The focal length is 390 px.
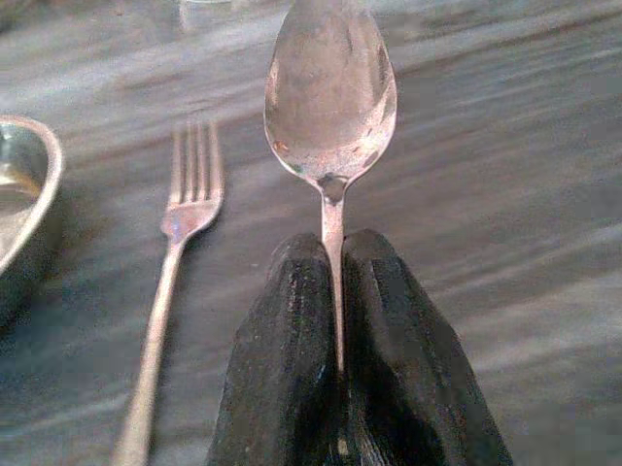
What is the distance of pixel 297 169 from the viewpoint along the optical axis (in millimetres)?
117

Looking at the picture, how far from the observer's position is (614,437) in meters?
0.085

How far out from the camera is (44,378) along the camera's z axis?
0.119m

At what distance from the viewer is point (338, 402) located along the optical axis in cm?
6.9

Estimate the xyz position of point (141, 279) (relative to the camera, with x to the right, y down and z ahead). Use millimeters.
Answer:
(-59, 18, 137)

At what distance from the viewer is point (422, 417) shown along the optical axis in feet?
0.179

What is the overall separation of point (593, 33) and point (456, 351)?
0.214 metres

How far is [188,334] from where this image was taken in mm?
119

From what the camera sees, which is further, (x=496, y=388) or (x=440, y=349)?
(x=496, y=388)

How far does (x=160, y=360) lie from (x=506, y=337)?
3.84 inches

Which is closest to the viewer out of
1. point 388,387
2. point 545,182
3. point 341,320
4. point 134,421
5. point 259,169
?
point 388,387

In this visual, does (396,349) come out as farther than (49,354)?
No

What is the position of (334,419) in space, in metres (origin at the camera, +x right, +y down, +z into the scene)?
(0.004, 0.034, 0.068)

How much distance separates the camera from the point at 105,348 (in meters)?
0.122

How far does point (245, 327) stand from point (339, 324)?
0.021 meters

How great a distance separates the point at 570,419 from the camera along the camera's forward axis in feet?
0.290

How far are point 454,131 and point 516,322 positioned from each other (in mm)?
89

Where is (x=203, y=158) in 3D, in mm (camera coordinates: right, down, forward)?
(-48, -31, 178)

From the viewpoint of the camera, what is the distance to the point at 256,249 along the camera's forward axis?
13.8cm

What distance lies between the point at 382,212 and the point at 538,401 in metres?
0.073

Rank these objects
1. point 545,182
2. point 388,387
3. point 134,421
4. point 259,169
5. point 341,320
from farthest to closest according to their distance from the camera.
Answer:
point 259,169 > point 545,182 > point 134,421 > point 341,320 > point 388,387

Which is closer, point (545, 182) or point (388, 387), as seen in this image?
point (388, 387)

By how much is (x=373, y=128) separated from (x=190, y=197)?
8.3 centimetres
